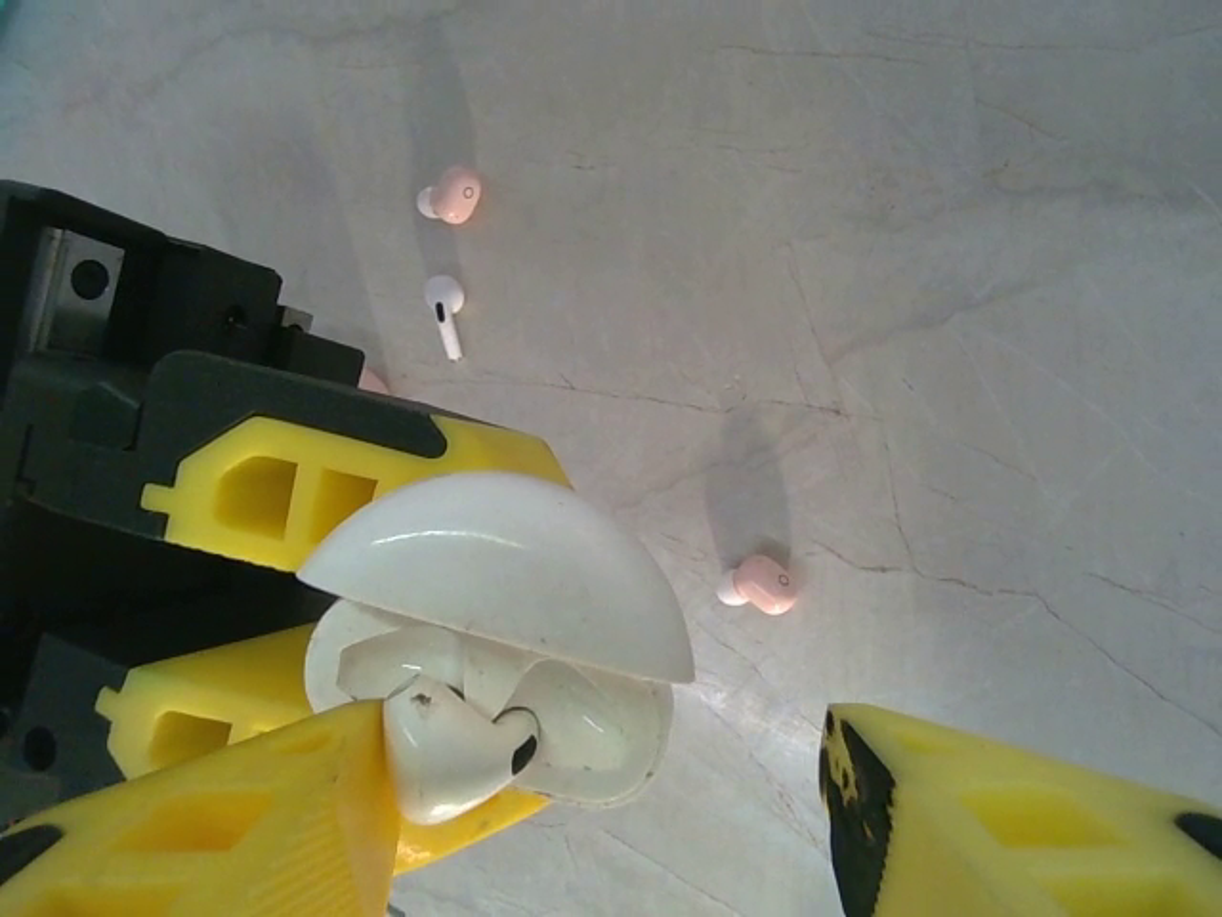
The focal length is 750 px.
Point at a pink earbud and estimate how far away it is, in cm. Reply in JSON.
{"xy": [764, 587], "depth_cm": 25.1}
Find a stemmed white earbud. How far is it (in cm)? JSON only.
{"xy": [443, 312], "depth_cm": 28.7}
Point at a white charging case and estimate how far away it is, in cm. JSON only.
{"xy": [501, 575], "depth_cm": 8.0}
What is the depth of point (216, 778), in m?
0.072
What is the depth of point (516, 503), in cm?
8.2
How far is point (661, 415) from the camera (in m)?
0.271
